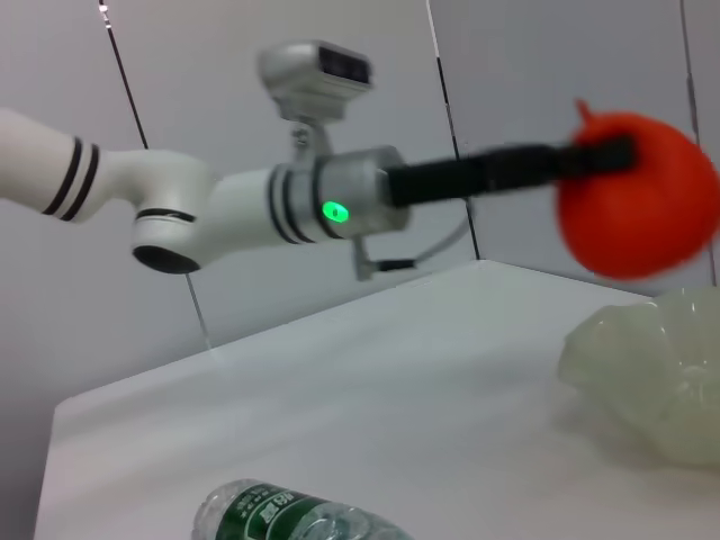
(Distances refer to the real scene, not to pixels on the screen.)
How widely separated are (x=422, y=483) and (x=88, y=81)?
58.5cm

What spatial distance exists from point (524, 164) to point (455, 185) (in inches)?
1.74

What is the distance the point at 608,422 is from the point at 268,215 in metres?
0.281

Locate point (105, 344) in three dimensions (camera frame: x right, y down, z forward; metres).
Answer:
(-0.321, 0.090, 0.839)

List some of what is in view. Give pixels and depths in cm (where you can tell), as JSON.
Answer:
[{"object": "plate", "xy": [648, 376], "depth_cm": 48.3}, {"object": "fruit", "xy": [636, 207]}]

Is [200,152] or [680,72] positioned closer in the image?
[680,72]

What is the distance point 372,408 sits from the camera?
0.595 metres

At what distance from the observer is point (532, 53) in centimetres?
75.1

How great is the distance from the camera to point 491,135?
873 millimetres

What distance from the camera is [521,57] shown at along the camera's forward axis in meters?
0.772

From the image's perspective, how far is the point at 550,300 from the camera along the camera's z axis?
0.759 m

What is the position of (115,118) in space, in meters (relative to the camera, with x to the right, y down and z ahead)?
(-0.290, -0.176, 0.789)

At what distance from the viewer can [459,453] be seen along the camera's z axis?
490 millimetres

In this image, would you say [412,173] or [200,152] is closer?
[412,173]

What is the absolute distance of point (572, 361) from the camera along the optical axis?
0.474m

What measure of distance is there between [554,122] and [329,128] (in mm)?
284

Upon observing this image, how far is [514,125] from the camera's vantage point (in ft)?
2.699

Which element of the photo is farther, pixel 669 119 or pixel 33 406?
pixel 33 406
